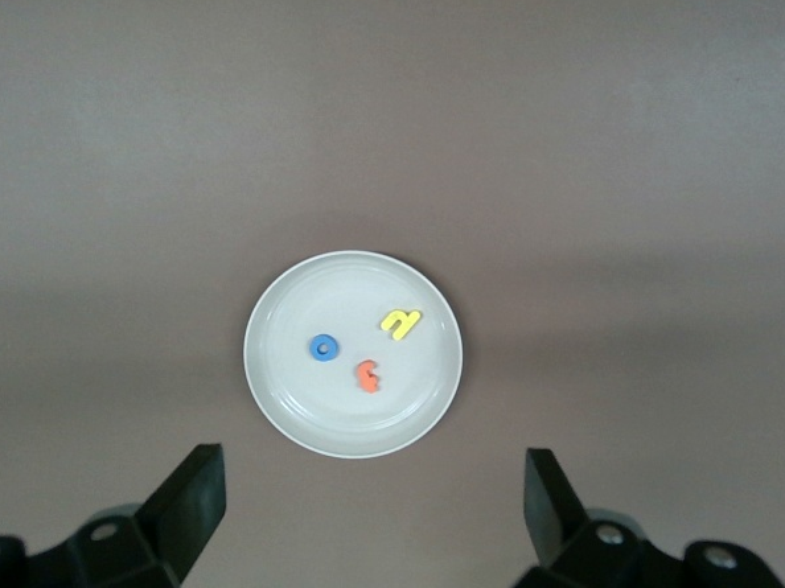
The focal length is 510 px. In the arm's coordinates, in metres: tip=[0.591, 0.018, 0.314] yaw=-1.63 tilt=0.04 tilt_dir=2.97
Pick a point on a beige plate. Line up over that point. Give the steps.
Beige plate: pixel (292, 389)
Going straight down, the gripper lands at: (399, 286)
Gap right in the image: about -0.103 m
Gap up in the image: about -0.099 m
Image right, in the arm's axes = (cos(yaw), sin(yaw)) = (cos(-1.63), sin(-1.63)) = (-0.059, -0.998)
Image up, in the arm's axes = (-sin(yaw), cos(yaw)) = (0.998, -0.059)
Move = gap right * image right + gap up * image up = -0.103 * (-0.059, -0.998) + (-0.099) * (0.998, -0.059) = (-0.093, 0.109) m
Goal = tip + move = (0.591, 0.018) + (-0.093, 0.109) = (0.498, 0.127) m
Distance to move = sqrt((-0.093)^2 + 0.109^2) = 0.143 m
Lined up to begin with (within 0.02 m)? 0.143 >= 0.02, so no
